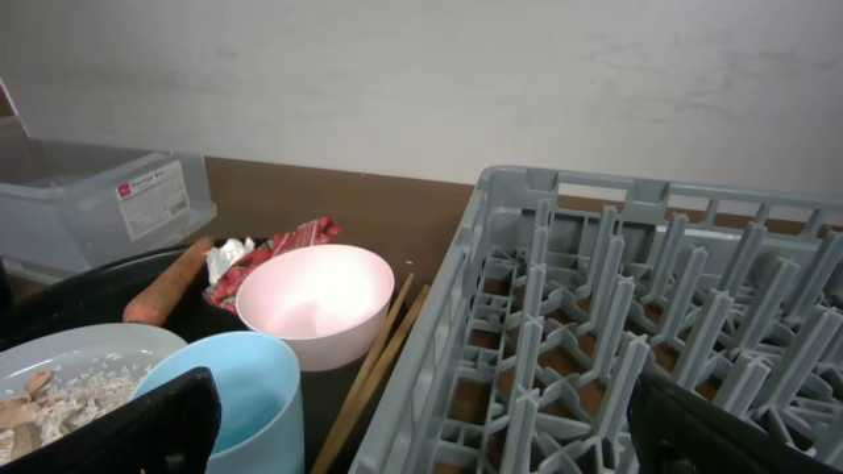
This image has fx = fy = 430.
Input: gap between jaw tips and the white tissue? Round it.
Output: 37 centimeters
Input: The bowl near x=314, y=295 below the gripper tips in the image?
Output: No
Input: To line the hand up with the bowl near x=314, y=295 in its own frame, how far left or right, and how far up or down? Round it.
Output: Left by 9 centimeters / down by 14 centimeters
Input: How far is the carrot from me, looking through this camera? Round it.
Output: 34 centimeters
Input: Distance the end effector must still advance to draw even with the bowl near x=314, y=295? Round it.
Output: 25 centimeters
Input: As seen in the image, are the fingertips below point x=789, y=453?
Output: No
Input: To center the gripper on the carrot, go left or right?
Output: Left
